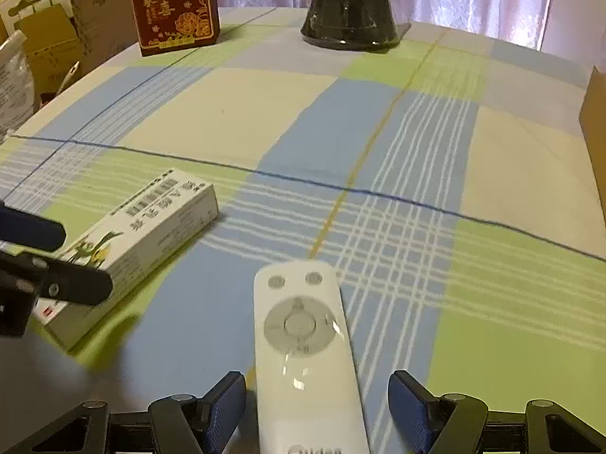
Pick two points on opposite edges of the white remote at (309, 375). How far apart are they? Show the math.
Real size ≈ 4.1 cm
Edges: (255, 379), (355, 372)
Apparent size = √((355 − 255)² + (379 − 372)²) = 100 px
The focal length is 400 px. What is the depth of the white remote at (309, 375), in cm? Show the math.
Depth = focal length × real size ÷ apparent size = 400 × 4.1 ÷ 100 = 16.4 cm
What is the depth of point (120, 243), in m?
0.195
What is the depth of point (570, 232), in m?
0.231
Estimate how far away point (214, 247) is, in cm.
22.7
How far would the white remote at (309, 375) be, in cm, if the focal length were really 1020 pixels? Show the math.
Depth = focal length × real size ÷ apparent size = 1020 × 4.1 ÷ 100 = 41.8 cm
